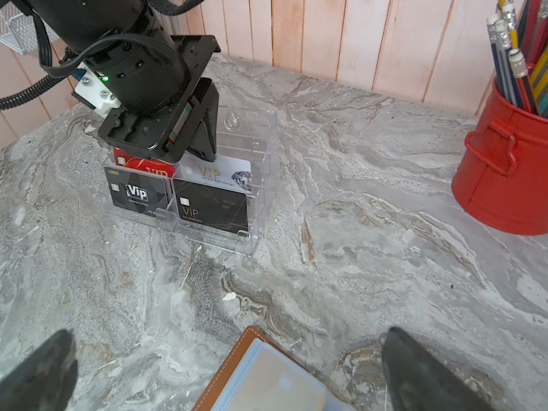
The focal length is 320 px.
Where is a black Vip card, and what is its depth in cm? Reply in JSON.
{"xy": [209, 205], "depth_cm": 33.9}
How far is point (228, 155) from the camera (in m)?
0.326
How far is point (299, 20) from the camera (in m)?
0.557
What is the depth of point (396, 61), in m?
0.485
